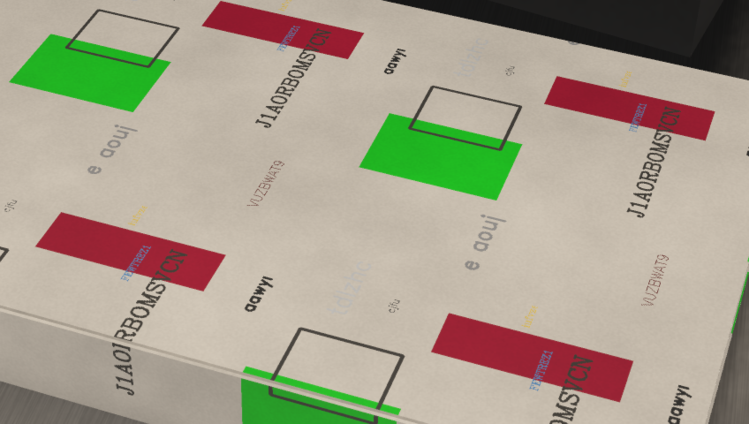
The point at column 695, row 9 and the point at column 511, row 155: which is further from the camera? Answer: the point at column 695, row 9
Which is further into the scene, the point at column 720, row 18 or the point at column 351, row 285? Answer: the point at column 720, row 18
What's the as-the-crow-flies distance from the point at column 422, row 391 to the point at column 695, row 9 (centimetres)? Answer: approx. 19.7 cm
Measured from the camera, is the point at column 56, row 93 farther than the point at column 422, row 391? Answer: yes
Depth of the point at column 387, row 235 from the viewer (centimetres)? Answer: approx. 44.3 cm
